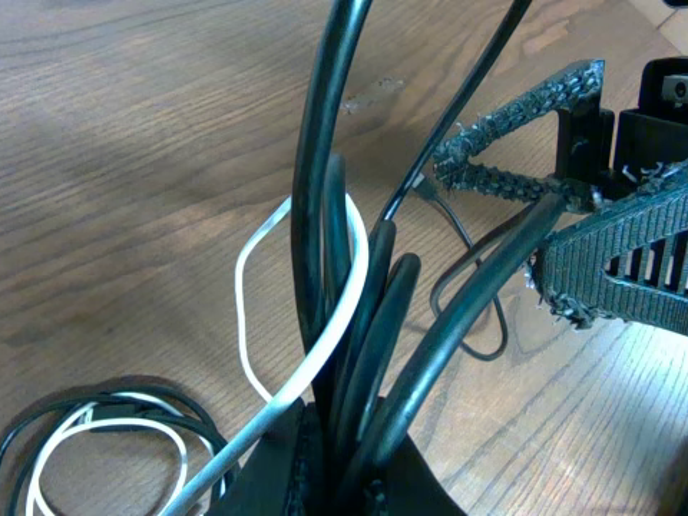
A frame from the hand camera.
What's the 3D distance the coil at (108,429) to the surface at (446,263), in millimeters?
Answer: approx. 273mm
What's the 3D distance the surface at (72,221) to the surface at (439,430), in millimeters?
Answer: approx. 292mm
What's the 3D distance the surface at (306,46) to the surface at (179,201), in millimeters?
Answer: approx. 206mm
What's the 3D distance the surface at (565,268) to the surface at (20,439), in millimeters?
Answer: approx. 291mm
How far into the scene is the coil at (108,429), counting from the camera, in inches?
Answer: approx. 10.6in
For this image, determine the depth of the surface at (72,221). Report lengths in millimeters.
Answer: approx. 309mm
